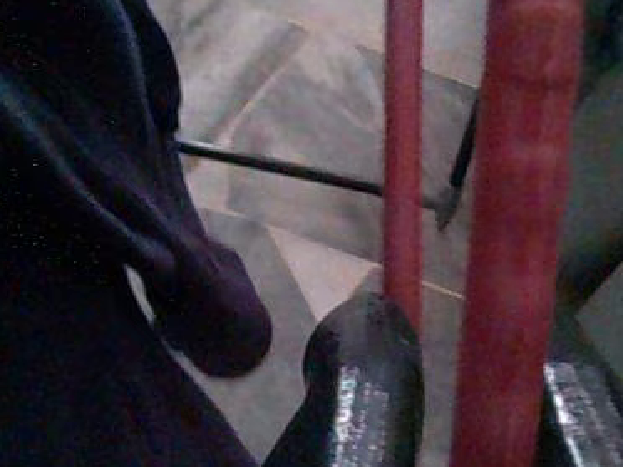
The real-world distance between the spot at (339, 251) and the spot at (566, 62) is approximately 798 mm.
The camera is separated from the spot at (339, 251) by 857 mm.
The camera is separated from the spot at (314, 169) by 869 mm.
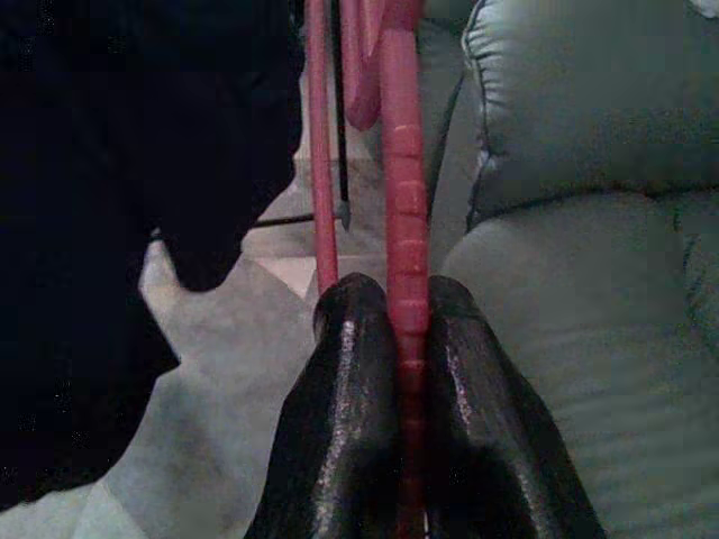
The real-world distance between the spot at (187, 322) and the spot at (642, 432) is approximately 765 mm.
The camera is separated from the spot at (320, 300) by 86 mm.
The camera is separated from the spot at (501, 197) by 514 mm.
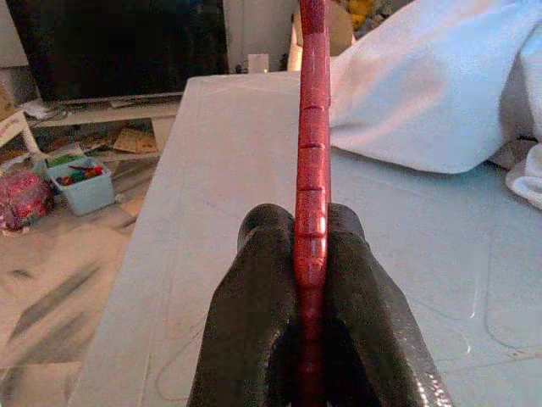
The real-world distance between the spot at (314, 337) and the spot at (308, 256) is approximately 15 mm.
The camera is separated from the spot at (339, 292) by 61 mm.
The camera is separated from the spot at (314, 337) by 64 mm.
